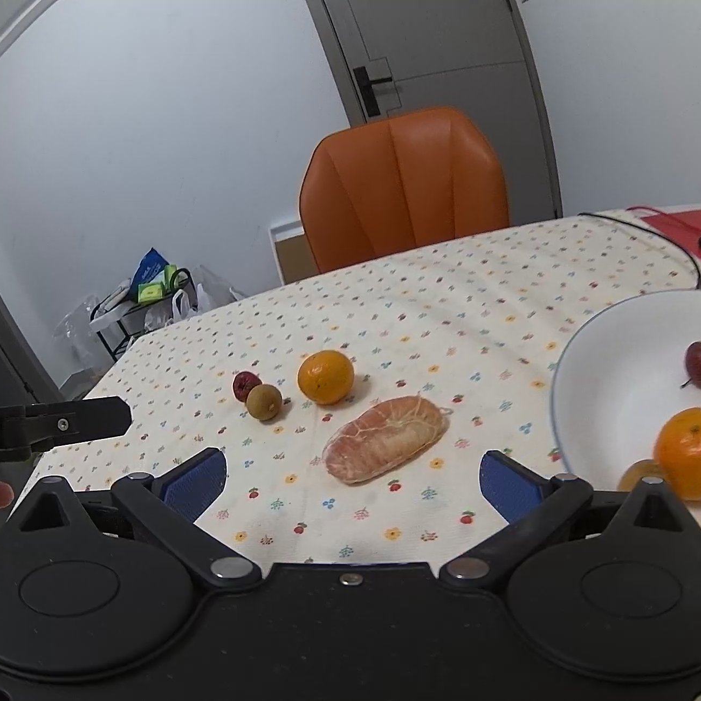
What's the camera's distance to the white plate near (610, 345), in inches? 7.9 inches
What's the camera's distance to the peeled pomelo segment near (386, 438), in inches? 8.9 inches
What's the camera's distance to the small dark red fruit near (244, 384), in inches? 12.4 inches
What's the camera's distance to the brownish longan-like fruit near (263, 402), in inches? 11.3 inches
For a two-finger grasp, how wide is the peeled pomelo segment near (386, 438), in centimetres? 3.8 centimetres
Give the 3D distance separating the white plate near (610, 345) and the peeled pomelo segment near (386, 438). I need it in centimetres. 14.4 centimetres
